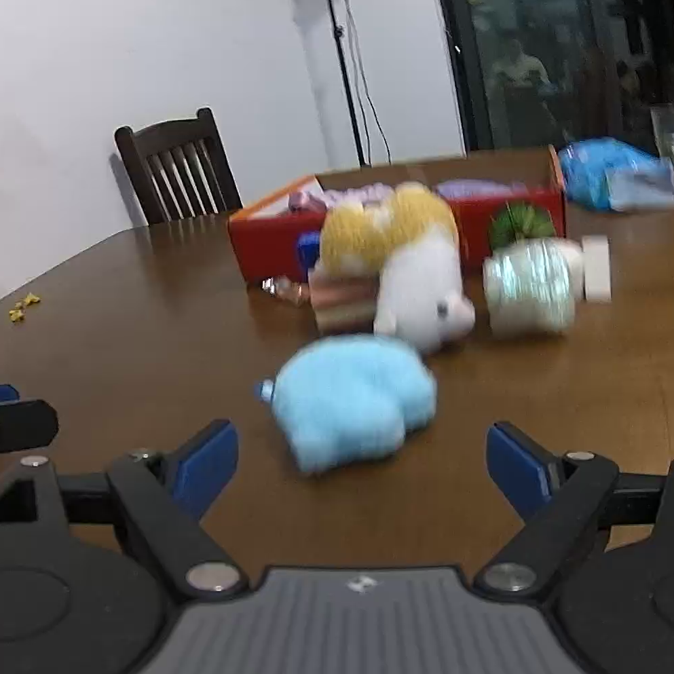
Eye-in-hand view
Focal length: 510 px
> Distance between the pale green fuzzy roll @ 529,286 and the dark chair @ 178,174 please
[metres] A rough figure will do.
about 1.10 m
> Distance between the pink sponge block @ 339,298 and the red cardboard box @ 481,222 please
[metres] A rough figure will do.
about 0.14 m
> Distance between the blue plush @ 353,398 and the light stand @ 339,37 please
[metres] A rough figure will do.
about 1.83 m
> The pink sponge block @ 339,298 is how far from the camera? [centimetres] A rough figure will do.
about 37 cm
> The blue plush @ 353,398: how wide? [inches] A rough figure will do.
about 3 in
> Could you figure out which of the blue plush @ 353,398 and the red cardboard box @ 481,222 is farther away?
the red cardboard box
